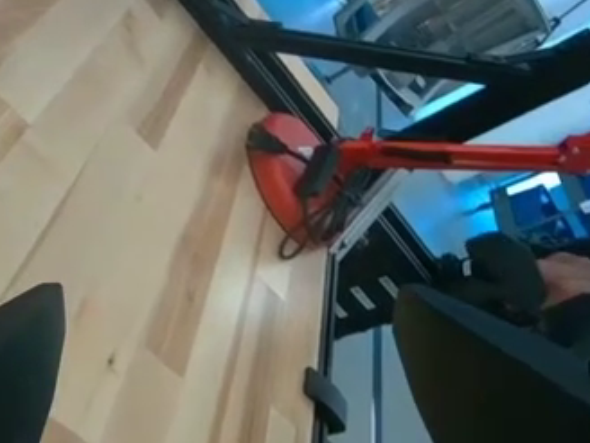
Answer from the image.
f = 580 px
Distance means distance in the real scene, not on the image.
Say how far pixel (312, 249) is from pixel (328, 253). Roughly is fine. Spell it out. Thirty-six millimetres
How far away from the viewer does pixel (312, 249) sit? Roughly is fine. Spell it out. Six hundred eleven millimetres
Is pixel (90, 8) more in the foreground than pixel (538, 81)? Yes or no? Yes
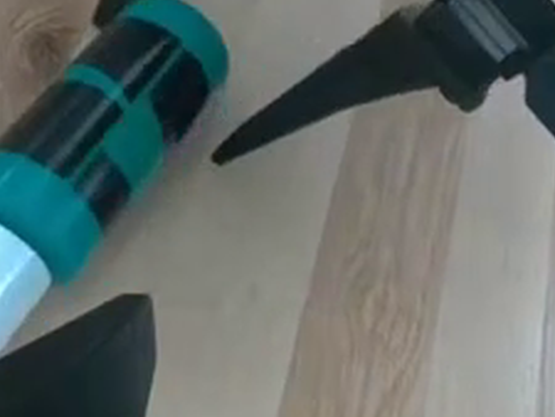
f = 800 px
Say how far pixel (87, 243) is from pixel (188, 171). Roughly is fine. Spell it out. Fifty-four millimetres
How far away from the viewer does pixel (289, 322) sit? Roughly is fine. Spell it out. Two hundred thirty-one millimetres
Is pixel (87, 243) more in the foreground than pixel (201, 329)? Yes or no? Yes
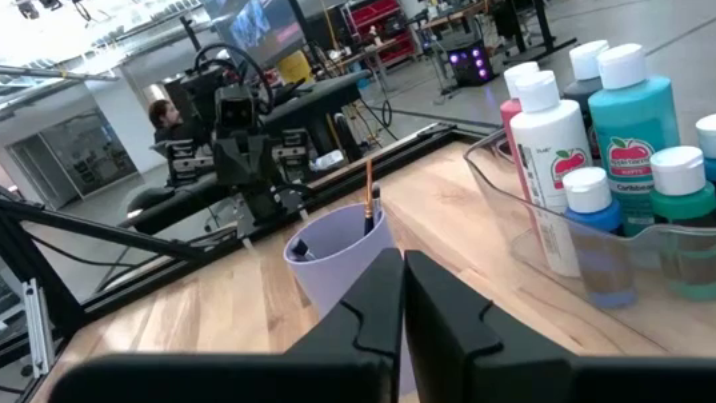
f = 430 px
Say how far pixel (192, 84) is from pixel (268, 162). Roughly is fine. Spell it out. One hundred fifty-five millimetres
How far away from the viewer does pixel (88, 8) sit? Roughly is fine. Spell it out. Four thousand seven hundred twenty-six millimetres
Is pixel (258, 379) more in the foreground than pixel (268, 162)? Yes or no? Yes
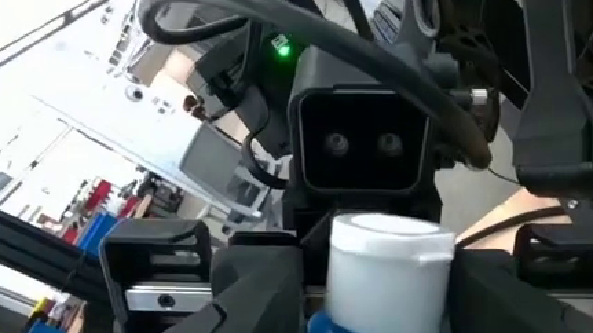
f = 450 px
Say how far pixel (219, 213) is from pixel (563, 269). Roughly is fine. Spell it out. Three thousand four hundred fifteen millimetres
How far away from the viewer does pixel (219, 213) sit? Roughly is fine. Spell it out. Three thousand four hundred seventy-six millimetres
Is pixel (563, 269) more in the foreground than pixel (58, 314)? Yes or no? Yes
